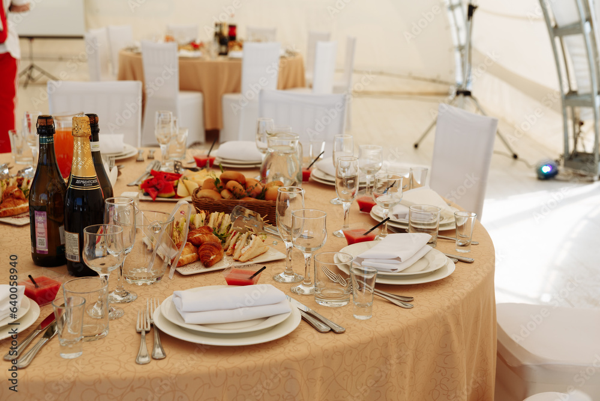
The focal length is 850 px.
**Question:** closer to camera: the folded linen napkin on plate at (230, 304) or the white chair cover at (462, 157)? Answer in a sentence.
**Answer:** Comparing the folded linen napkin on plate at (230, 304) with the white chair cover at (462, 157), the nearer to the camera is the folded linen napkin on plate.

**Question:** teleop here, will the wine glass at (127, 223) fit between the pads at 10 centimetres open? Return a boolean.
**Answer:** true

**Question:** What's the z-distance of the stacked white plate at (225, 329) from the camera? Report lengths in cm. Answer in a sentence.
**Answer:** In camera coordinates, the stacked white plate at (225, 329) has a depth of 151 centimetres.

